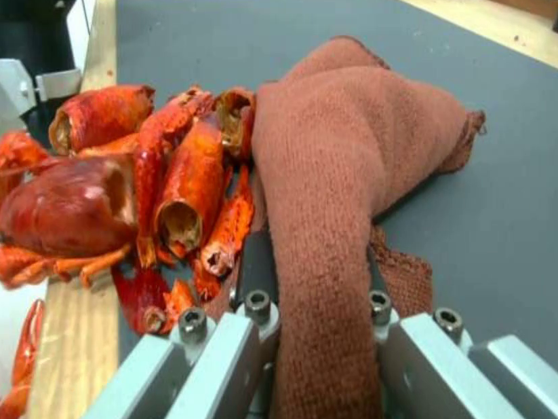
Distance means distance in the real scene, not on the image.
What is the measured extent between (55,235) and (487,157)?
0.228 m

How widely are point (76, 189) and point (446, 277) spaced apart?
14.4 cm

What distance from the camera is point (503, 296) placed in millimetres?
133

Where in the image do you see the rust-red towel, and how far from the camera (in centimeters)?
(345, 174), 10.5 centimeters

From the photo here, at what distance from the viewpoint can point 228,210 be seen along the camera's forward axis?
13.7cm

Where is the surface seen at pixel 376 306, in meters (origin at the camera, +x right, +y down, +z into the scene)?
(0.026, 0.020, 0.091)

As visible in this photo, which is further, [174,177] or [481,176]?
[481,176]

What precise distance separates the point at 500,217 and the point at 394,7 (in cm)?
37.3

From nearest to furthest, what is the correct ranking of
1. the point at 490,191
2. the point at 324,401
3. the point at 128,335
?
the point at 324,401, the point at 128,335, the point at 490,191

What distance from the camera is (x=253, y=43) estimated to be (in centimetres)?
30.8

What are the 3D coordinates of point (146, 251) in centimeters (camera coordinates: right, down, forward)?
(-5.0, 1.2, 12.2)

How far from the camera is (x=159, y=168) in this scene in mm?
134

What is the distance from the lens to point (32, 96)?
219 millimetres

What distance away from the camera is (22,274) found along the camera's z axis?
118 millimetres

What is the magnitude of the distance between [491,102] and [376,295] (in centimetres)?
24.0

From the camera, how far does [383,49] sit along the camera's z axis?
0.333 metres

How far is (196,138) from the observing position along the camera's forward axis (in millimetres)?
145

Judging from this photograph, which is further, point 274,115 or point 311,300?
point 274,115
